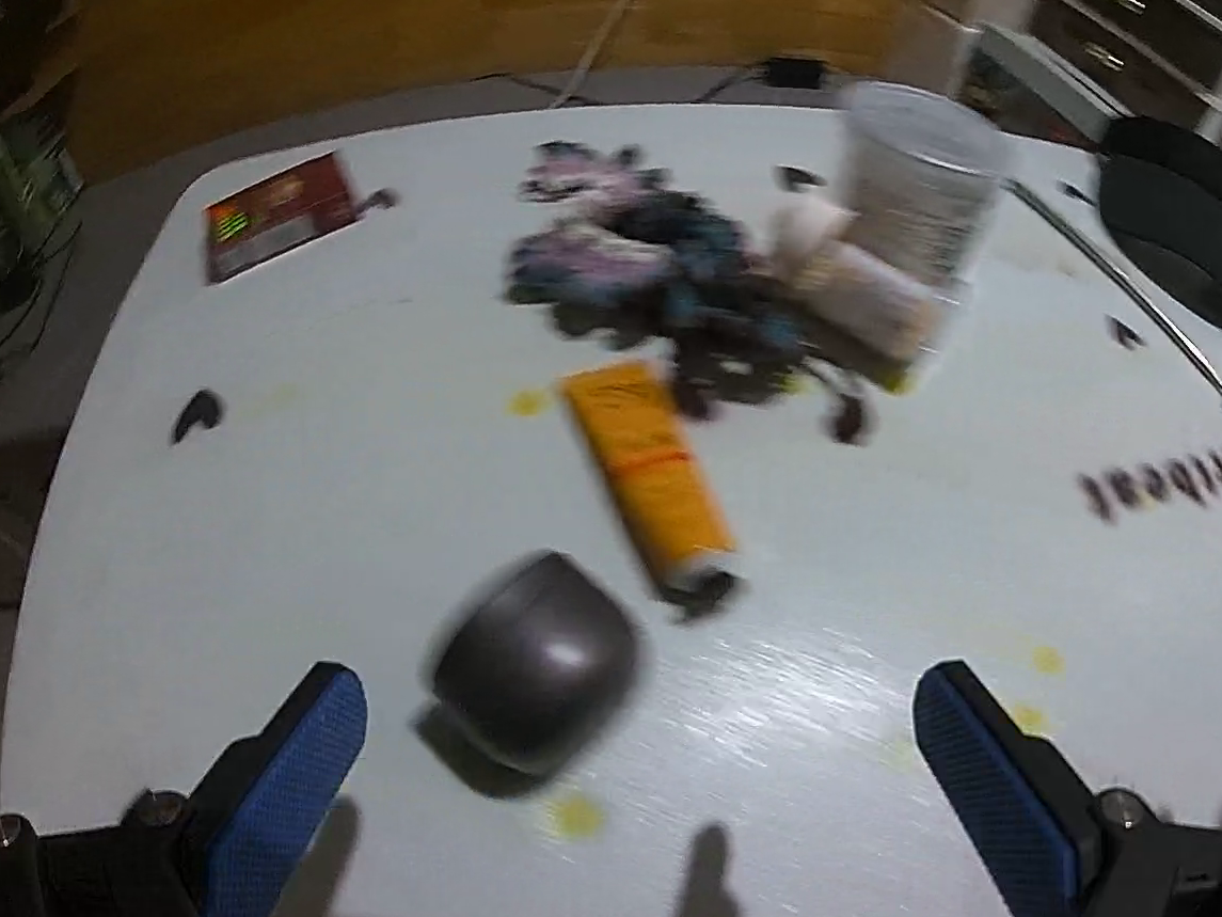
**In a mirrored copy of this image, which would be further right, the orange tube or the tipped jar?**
the orange tube

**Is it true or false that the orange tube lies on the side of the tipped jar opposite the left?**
false

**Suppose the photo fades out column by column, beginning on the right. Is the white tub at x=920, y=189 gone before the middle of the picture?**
yes

